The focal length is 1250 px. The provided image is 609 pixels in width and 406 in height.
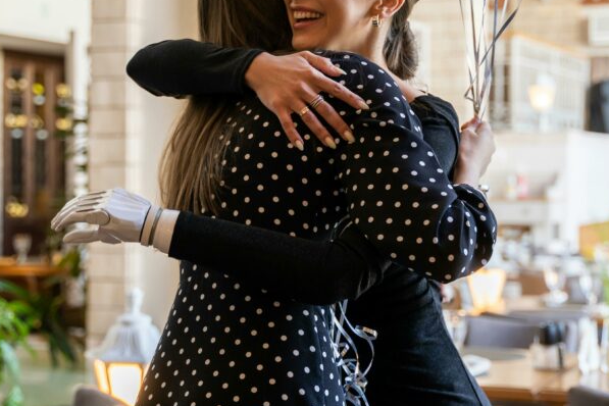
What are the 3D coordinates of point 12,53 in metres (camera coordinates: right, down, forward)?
(-3.70, -1.90, 15.88)

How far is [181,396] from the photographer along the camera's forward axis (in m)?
1.48

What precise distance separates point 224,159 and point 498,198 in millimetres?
11104

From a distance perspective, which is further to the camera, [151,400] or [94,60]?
[94,60]

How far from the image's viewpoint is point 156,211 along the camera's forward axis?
1.43 meters

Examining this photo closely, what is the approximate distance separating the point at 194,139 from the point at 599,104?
612 inches

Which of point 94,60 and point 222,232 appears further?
point 94,60

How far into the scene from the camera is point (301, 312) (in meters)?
1.46

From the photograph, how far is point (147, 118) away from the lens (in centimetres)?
678

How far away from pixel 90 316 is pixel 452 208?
5.72m

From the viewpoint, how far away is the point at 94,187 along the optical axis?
6881mm

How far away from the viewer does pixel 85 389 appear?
343 cm

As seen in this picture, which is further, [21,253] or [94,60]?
[21,253]

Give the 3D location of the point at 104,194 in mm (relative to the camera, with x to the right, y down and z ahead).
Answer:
(-228, -10, 1428)

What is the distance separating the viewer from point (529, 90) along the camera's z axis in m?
13.8

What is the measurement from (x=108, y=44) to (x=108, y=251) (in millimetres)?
1118

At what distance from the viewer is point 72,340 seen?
9029 millimetres

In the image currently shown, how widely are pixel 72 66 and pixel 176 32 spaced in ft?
27.8

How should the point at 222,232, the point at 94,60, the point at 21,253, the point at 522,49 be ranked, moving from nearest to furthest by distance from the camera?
the point at 222,232, the point at 94,60, the point at 21,253, the point at 522,49

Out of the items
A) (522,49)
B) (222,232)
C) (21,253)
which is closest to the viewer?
(222,232)

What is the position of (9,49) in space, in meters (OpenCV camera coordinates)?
(-3.72, -1.94, 15.80)

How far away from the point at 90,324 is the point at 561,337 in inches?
129

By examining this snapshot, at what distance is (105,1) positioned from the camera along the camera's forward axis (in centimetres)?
674
